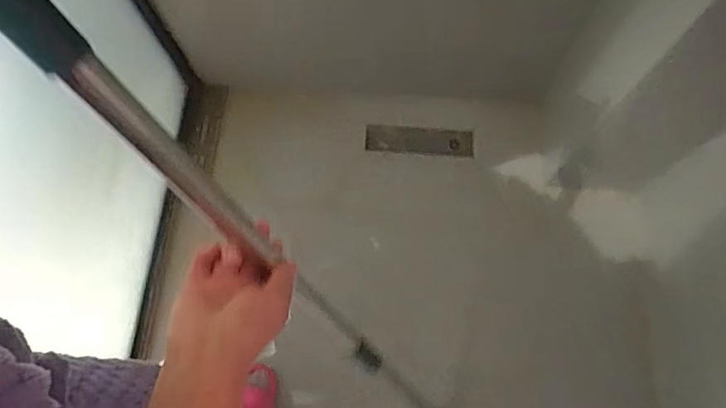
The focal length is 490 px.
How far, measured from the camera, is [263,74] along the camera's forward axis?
1401mm

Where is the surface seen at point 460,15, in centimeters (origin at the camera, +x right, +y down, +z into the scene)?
(25.3, -49.0, 127.1)

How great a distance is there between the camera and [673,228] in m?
1.146

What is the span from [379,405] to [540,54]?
3.224ft

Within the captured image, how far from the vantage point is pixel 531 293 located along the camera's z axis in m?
1.355

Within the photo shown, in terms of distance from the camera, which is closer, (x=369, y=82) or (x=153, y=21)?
(x=153, y=21)

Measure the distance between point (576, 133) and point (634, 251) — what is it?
0.332 metres

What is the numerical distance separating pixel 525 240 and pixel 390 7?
29.27 inches

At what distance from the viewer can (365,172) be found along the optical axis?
141.4 cm

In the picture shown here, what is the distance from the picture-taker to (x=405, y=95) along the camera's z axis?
4.749ft

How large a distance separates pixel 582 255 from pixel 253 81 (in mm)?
1032

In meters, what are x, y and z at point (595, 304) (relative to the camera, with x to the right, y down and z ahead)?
(0.599, 0.259, 1.259)

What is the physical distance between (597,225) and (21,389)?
128.1 centimetres

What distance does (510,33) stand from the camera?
1268mm

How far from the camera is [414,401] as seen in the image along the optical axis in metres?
1.203

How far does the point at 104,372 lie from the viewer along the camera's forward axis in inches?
26.65

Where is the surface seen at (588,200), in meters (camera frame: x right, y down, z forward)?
(0.595, -0.010, 1.287)

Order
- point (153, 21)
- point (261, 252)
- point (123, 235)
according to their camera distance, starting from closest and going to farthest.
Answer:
point (261, 252) → point (123, 235) → point (153, 21)

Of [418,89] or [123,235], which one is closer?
[123,235]

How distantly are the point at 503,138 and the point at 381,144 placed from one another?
0.351 meters

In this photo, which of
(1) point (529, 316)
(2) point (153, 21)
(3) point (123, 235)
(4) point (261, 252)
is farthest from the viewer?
(1) point (529, 316)

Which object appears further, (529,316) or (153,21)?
(529,316)

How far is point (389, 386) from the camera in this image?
3.977ft
